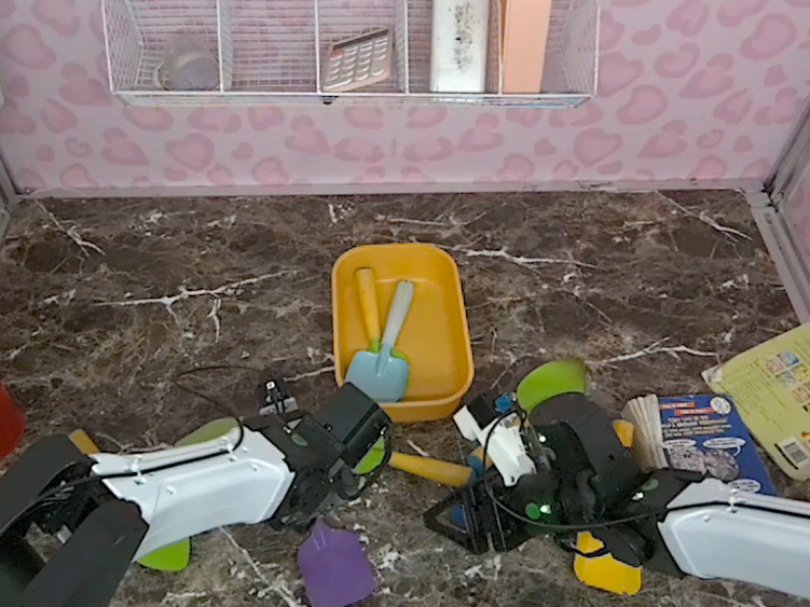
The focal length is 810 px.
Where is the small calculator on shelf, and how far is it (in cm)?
(360, 61), 96.0 cm
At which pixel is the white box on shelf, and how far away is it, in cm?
(461, 1), 93.6 cm
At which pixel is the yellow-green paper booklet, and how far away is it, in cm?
(793, 391), 100.5 cm
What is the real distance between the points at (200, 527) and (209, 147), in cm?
74.7
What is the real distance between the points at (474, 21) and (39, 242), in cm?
69.1
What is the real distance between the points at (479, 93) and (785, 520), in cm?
56.9
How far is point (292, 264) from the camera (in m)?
1.152
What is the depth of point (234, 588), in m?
0.862
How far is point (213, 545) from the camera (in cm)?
89.1
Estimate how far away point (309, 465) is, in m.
0.649
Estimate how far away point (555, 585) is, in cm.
86.1
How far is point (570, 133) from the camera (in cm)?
120.2
